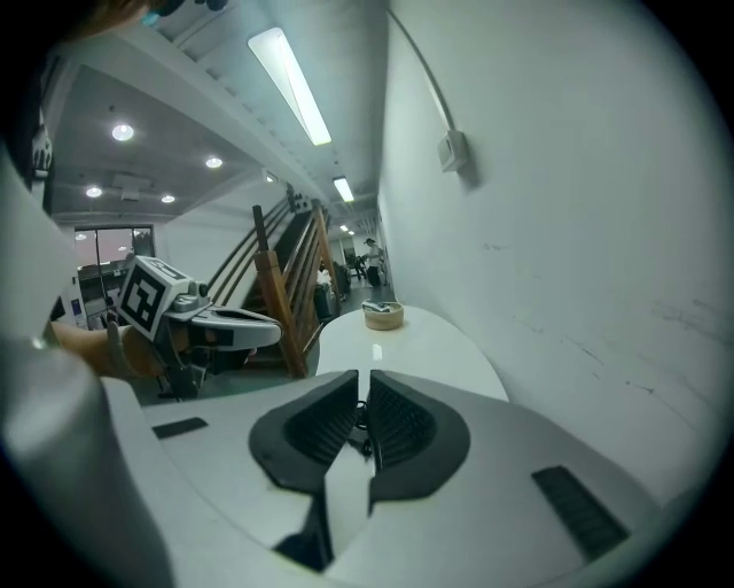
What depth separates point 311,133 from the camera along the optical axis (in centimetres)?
117.0

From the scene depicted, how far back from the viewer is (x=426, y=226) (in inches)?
32.77

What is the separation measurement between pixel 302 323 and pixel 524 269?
6.948 ft

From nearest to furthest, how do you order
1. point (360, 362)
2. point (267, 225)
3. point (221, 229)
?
point (360, 362)
point (221, 229)
point (267, 225)

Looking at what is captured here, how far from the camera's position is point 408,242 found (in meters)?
1.320

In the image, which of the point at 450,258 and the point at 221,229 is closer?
the point at 450,258

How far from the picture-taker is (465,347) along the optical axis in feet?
1.667

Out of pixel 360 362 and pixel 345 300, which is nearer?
pixel 360 362

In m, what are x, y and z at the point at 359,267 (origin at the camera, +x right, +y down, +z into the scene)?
(-0.200, -0.506, 3.940)

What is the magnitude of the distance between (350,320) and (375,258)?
299.4 cm

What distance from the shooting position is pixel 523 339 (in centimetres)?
27.9

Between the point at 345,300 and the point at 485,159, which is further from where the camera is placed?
the point at 345,300

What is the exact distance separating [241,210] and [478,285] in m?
3.772

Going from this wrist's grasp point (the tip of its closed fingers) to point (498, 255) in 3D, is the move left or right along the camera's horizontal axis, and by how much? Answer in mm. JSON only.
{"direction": "right", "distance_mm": 305}

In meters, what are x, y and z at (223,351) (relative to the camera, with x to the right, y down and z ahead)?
(-0.160, 0.070, 0.152)

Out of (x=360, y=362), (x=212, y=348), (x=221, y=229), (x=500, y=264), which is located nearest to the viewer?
(x=212, y=348)

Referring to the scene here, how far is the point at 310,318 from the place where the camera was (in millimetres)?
2346

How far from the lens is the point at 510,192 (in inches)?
9.83

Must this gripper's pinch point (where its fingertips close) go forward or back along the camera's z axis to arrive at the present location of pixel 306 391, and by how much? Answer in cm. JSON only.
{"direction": "back", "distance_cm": 3.0}

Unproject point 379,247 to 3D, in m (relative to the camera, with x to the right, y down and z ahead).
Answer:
(0.240, -0.923, 3.773)

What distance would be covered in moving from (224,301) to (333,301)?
5.970 ft

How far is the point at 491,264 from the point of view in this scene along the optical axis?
37.3cm

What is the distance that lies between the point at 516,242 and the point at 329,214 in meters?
3.799

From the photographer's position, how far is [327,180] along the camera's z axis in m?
2.876

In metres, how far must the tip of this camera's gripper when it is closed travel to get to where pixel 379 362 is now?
0.476

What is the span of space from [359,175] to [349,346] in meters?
3.210

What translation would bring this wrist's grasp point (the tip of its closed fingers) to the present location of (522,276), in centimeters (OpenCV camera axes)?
(30.9, -7.8, 16.6)
